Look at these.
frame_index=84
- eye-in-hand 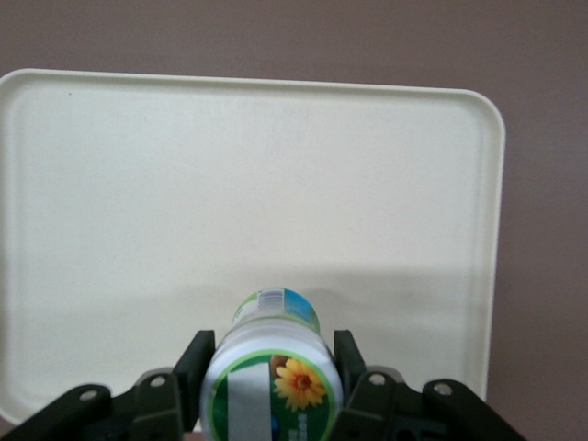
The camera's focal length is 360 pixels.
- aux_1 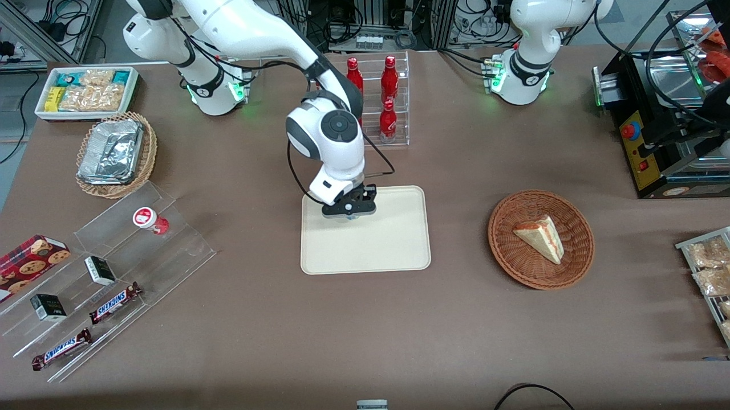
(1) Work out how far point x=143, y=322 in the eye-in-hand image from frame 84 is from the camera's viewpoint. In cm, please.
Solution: 27.4 centimeters
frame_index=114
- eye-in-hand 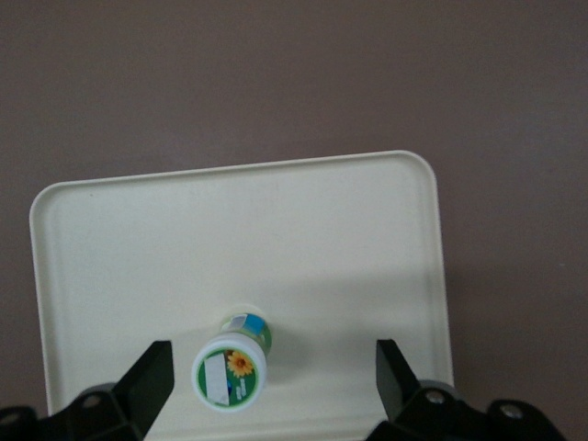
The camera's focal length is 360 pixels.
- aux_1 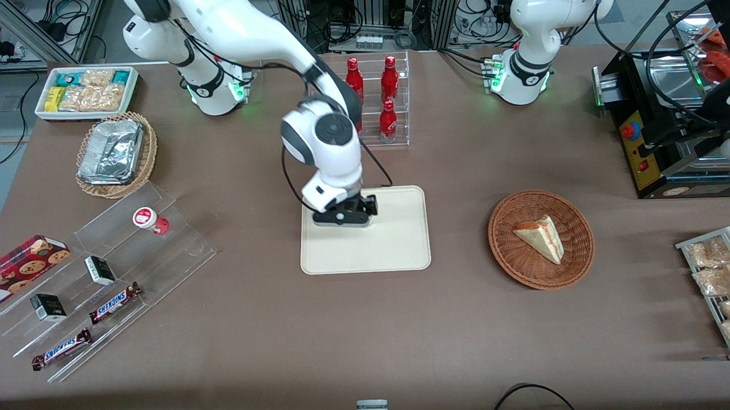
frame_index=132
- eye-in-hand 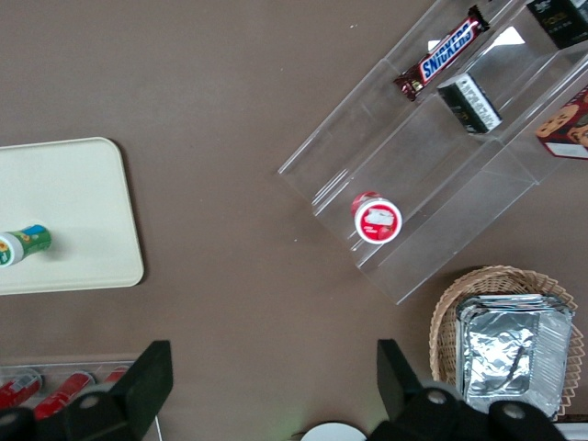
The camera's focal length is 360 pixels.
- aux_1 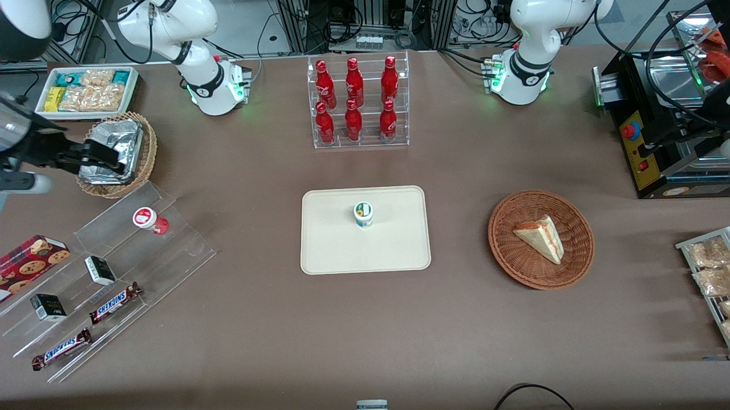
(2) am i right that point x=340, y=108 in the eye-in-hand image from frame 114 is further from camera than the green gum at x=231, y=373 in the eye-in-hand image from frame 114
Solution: Yes
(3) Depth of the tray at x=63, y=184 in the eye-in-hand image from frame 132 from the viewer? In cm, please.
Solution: 60.9 centimeters
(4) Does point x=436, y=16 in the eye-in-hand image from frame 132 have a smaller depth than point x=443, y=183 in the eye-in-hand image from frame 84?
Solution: No
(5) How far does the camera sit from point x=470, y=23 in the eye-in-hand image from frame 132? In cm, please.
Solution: 47.6 centimeters
